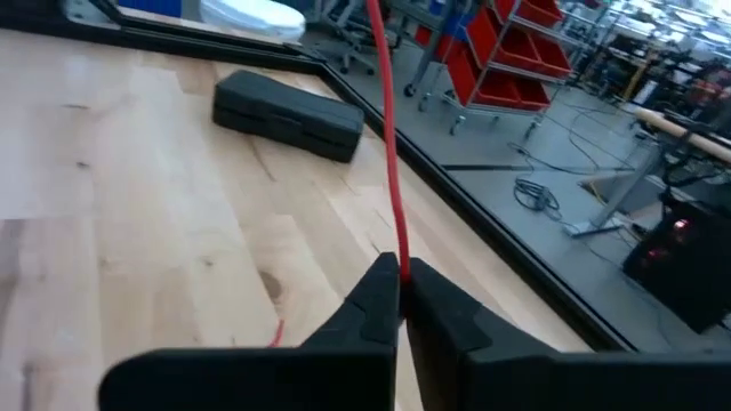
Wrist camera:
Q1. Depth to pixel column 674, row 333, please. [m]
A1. I'd say 1.697 m.

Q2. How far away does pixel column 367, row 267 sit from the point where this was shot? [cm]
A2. Pixel column 367, row 267 sits about 28.7 cm away.

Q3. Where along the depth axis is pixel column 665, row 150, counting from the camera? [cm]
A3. Roughly 193.9 cm from the viewpoint.

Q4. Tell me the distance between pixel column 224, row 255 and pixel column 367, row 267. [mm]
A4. 104 mm or so.

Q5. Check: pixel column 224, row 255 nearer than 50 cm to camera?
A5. yes

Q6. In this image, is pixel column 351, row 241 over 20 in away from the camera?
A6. no

